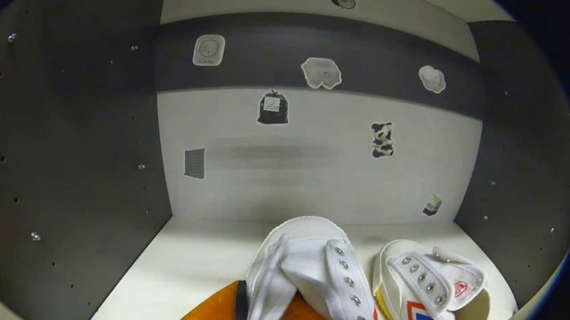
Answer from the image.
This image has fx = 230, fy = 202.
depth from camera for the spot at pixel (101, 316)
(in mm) about 97 millimetres
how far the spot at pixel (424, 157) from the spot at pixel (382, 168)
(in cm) about 7.5 centimetres
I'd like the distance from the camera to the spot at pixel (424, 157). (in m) about 0.287 metres
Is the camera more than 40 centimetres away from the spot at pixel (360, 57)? no
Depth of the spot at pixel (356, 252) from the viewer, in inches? about 10.1 inches
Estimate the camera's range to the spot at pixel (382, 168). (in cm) about 29.4 centimetres
